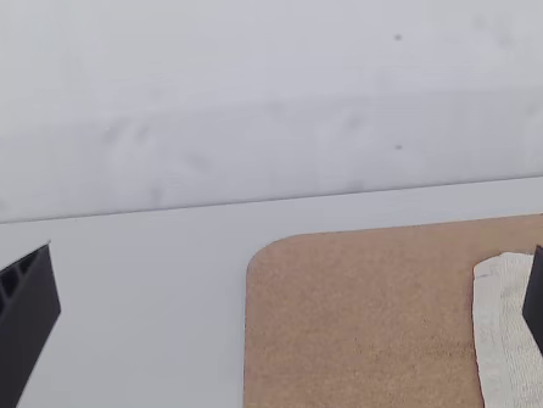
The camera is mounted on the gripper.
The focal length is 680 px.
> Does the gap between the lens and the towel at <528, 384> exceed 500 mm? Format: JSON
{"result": false}
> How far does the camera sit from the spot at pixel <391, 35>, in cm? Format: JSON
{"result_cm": 70.1}
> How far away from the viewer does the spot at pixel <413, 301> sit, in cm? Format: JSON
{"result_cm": 41.6}
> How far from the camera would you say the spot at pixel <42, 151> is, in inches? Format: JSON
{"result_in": 31.1}
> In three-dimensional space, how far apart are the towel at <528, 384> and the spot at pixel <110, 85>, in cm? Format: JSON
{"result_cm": 56.2}
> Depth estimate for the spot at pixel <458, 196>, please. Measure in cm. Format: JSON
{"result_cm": 49.6}
